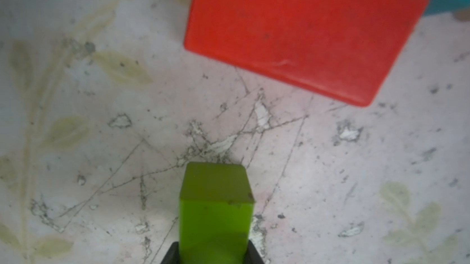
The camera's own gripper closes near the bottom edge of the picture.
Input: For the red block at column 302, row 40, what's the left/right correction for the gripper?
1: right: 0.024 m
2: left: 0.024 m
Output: 1
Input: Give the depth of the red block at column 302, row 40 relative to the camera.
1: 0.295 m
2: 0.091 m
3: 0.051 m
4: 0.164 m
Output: 3
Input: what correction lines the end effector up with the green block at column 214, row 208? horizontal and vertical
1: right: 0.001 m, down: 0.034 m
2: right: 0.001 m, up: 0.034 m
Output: 2
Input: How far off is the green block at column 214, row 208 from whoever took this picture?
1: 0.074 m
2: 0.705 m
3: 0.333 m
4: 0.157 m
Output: 1
